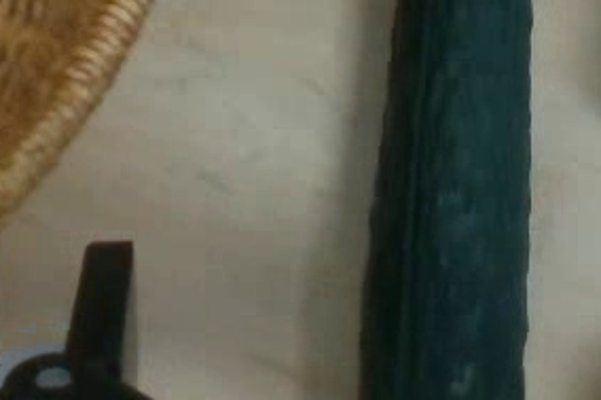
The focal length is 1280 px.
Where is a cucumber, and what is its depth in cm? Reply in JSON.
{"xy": [443, 314], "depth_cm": 27.3}
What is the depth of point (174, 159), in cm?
30.9
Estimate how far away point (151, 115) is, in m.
0.31
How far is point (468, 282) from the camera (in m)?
0.27
